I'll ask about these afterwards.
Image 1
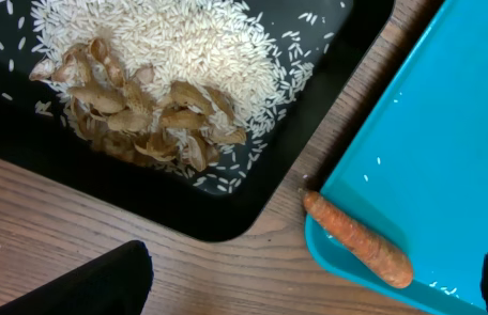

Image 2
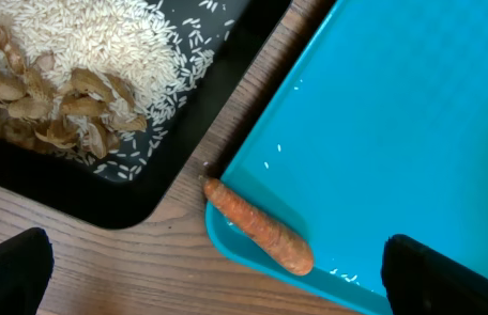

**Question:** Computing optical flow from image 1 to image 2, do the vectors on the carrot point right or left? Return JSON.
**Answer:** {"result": "left"}

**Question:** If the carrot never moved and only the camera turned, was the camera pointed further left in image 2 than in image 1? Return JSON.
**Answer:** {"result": "no"}

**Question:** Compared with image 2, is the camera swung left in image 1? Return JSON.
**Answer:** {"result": "yes"}

